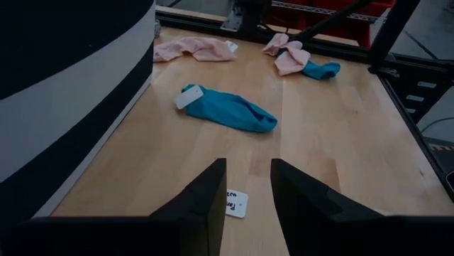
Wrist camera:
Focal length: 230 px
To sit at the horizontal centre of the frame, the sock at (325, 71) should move left.
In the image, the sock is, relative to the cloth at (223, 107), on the right.
